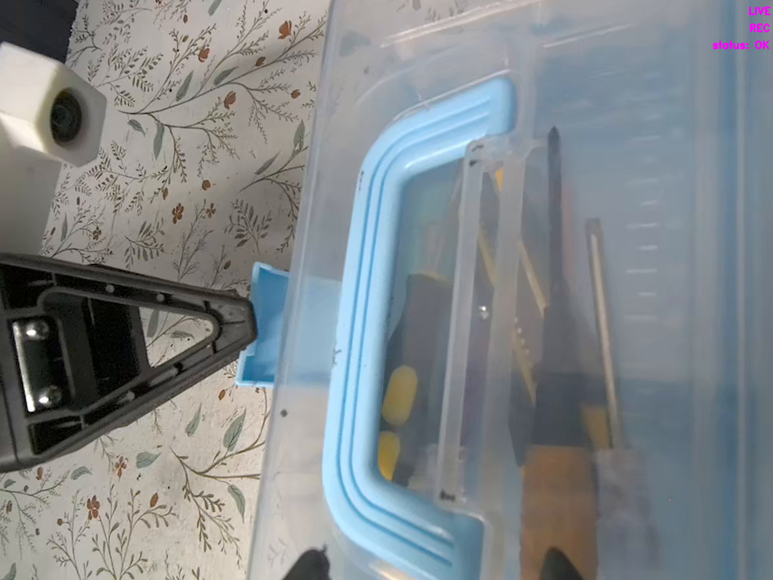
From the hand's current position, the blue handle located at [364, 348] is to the left.
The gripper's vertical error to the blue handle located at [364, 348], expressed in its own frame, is 0.8 in up.
